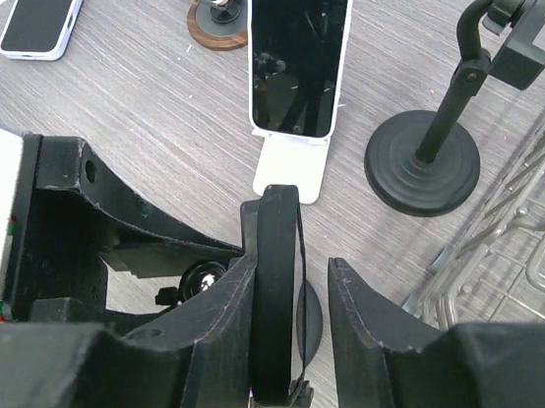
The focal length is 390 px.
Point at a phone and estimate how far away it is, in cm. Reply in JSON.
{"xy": [297, 22], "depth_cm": 27.9}
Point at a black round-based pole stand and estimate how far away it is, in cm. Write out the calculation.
Pixel: (418, 187)
Edge pixels: (365, 163), (479, 163)
Span in the image = 479 - 365 = 114 px
Actual span: about 10.8 cm
Distance = focal length * actual span / span in the image = 390 * 10.8 / 114 = 36.9 cm
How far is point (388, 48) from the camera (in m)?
0.431
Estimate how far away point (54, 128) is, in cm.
41.7
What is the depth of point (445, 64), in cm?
42.1
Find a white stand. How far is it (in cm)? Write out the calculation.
Pixel: (291, 159)
Edge pixels: (258, 164), (324, 172)
Span in the image = sqrt((324 - 258)^2 + (172 - 164)^2) = 66 px
Actual span: about 6.6 cm
Distance = focal length * actual span / span in the image = 390 * 6.6 / 66 = 39.0 cm
